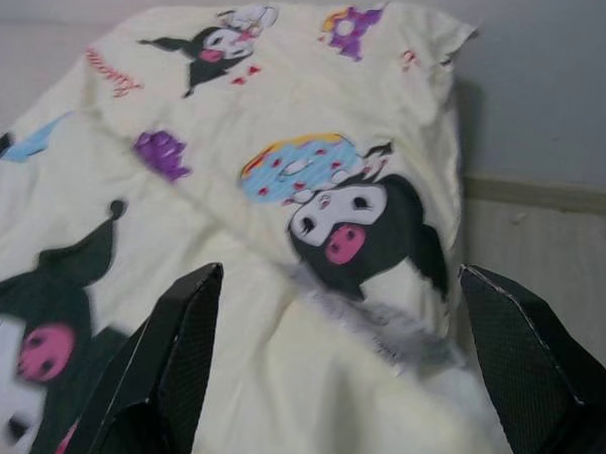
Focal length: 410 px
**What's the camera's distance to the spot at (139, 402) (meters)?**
The depth is 0.064 meters.

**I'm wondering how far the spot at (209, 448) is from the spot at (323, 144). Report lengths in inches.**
They're about 14.3 inches apart.

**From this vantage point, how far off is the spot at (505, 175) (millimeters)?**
It's 929 millimeters away.

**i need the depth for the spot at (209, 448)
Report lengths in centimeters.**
Maybe 23.4 centimeters.

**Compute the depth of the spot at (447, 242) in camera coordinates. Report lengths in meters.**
The depth is 0.386 meters.

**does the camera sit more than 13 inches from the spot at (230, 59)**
Yep.

